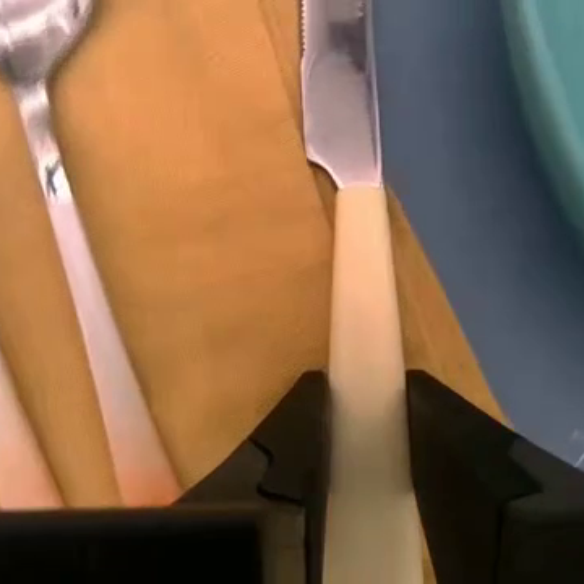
Say how far the tool tip is from the spoon at pixel (12, 38). Report lengths in cm. Format: JSON
Answer: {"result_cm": 10.0}
How much more must the gripper move forward for its fingers to be level with the napkin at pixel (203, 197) (cm)? Format: JSON
Answer: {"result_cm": 1.2}
How far are you from the knife? Measure from the fingertips. Report lengths in cm. Format: JSON
Answer: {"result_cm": 2.7}
how much do i slide the jaws over and up or down so they're lined up on the napkin
Report lengths in cm. Format: JSON Count right and up as positive.
Answer: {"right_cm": -3.2, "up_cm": 3.8}
